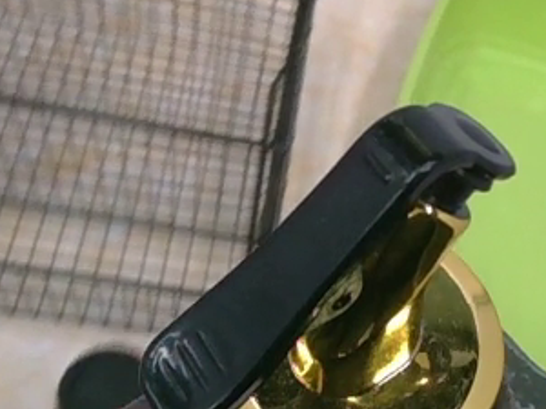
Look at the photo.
Input: Could you estimate how far the dispenser bottle @ <366, 386> is from the camera?
Output: 0.101 m.
Input: Tell me: point <308, 79> or point <306, 389>, which is nearer the camera?
Output: Point <306, 389>.
Input: What's the camera depth reading for point <124, 229>?
Output: 0.549 m.
